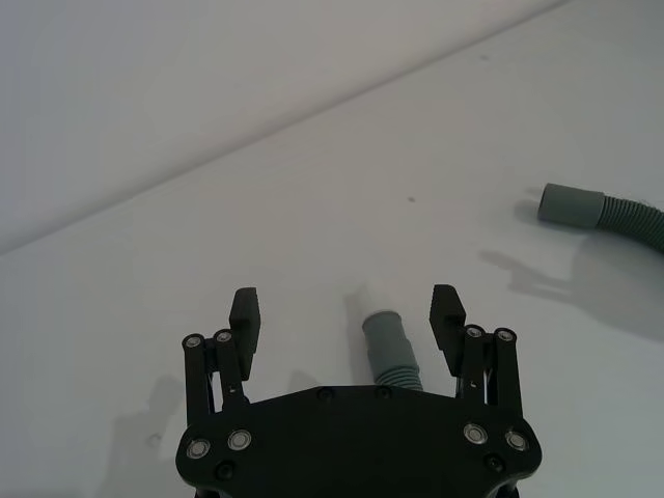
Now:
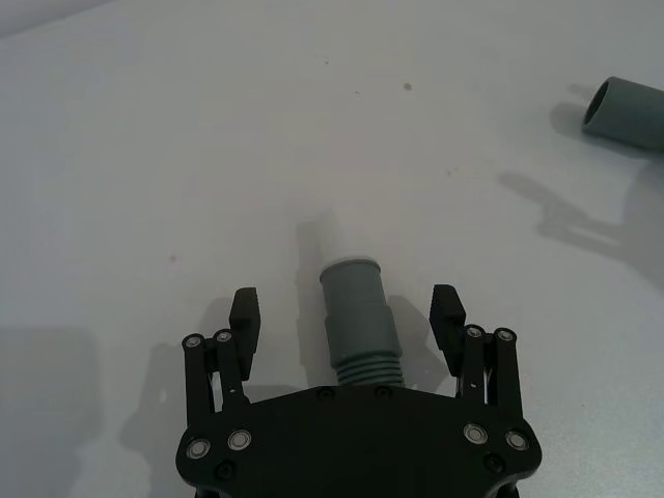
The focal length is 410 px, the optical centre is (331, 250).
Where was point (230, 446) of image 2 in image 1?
on the gripper
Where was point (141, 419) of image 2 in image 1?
hidden
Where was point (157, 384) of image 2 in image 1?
hidden
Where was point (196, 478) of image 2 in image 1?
on the gripper
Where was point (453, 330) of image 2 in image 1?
on the gripper
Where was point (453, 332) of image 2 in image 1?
on the gripper
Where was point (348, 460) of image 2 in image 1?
on the gripper
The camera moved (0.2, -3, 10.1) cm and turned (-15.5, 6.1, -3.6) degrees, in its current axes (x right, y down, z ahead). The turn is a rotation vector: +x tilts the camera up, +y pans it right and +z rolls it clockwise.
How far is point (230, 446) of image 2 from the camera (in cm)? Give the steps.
Same point in image 1: it moves with the camera, so can't triangulate
Depth ≈ 10.1 cm
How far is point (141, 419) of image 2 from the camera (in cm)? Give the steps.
Same point in image 1: hidden, so can't triangulate
Depth ≈ 16.2 cm
